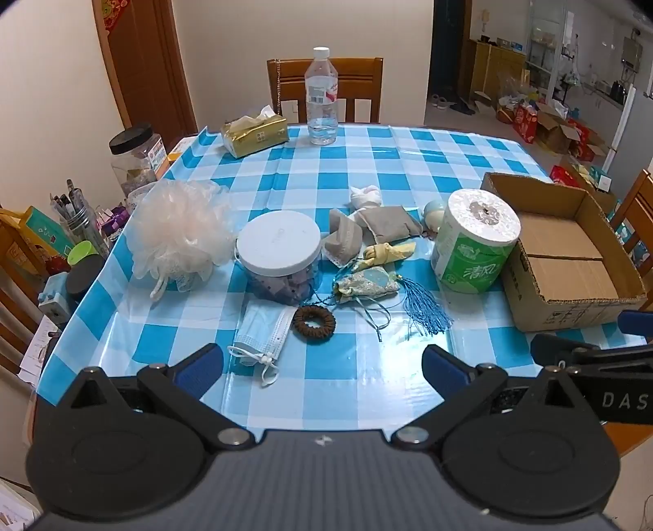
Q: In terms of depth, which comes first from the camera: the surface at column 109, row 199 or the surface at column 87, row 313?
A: The surface at column 87, row 313.
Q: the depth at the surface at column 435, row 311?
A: ~13.4 inches.
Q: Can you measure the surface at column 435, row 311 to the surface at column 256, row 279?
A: ~8.2 inches.
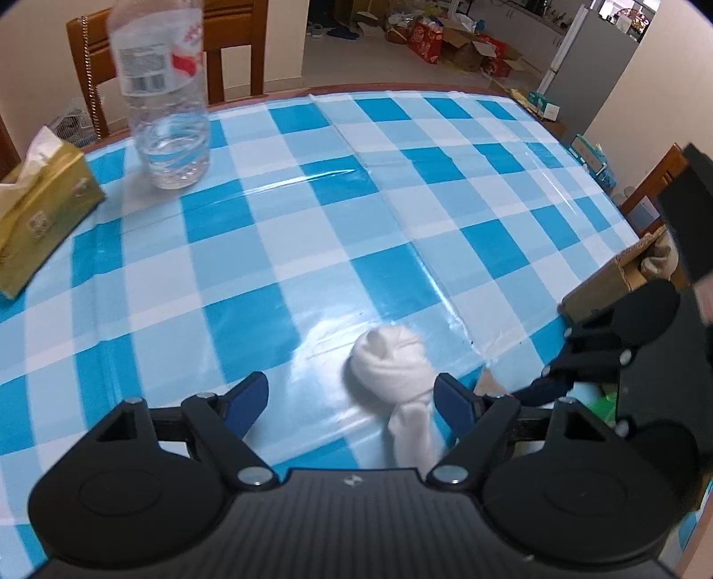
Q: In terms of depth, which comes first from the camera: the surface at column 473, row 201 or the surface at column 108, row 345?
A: The surface at column 108, row 345.
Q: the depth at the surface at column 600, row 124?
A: ~45.7 inches.
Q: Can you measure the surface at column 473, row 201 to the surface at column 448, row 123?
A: ~5.6 inches.
